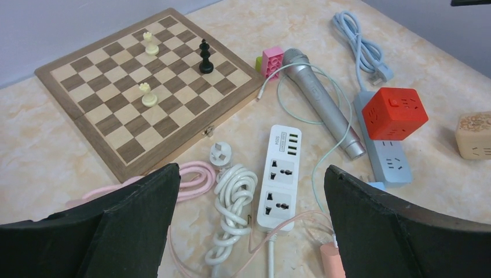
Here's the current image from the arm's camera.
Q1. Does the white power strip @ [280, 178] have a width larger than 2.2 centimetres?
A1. Yes

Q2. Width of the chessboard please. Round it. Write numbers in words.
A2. Twenty-nine centimetres

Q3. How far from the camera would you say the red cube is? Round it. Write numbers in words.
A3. Thirty-five centimetres

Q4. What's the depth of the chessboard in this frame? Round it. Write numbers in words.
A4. Thirty-eight centimetres

